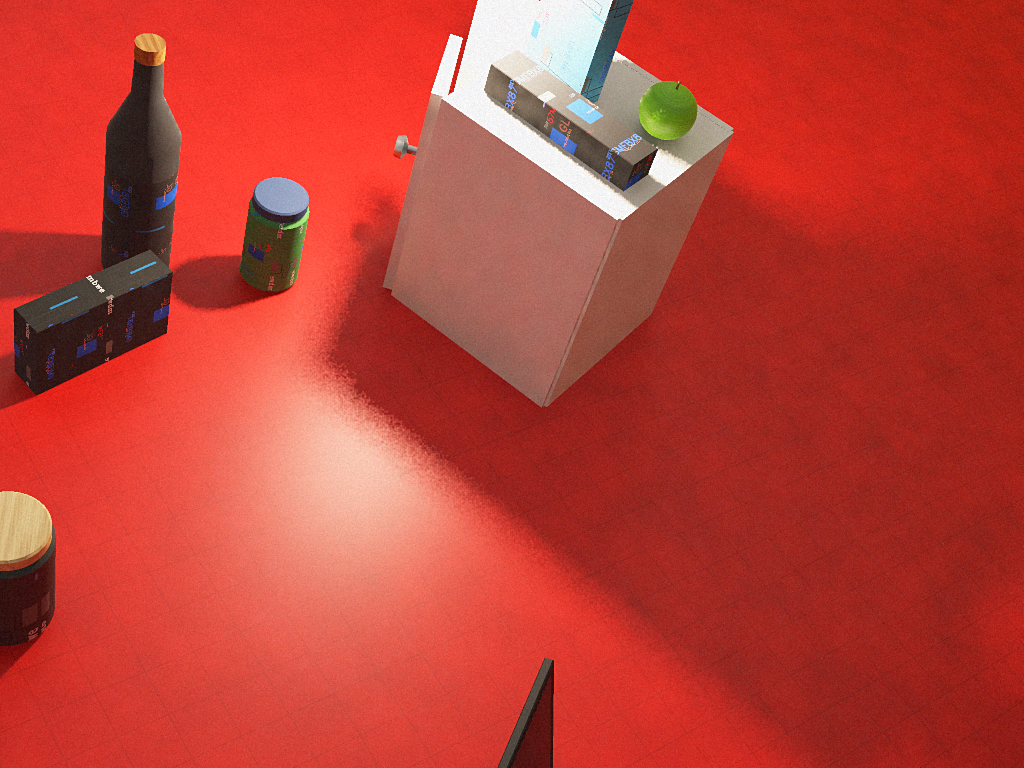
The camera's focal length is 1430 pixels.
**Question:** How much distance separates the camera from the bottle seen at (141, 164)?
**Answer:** 1.47 m

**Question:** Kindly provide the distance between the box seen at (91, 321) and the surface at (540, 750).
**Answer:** 0.64 m

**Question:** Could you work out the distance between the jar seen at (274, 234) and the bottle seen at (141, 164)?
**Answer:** 0.17 m

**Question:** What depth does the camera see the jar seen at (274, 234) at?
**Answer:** 1.56 m

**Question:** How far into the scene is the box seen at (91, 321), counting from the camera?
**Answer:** 1.44 m

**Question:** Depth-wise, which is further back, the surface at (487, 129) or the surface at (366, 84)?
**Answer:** the surface at (366, 84)

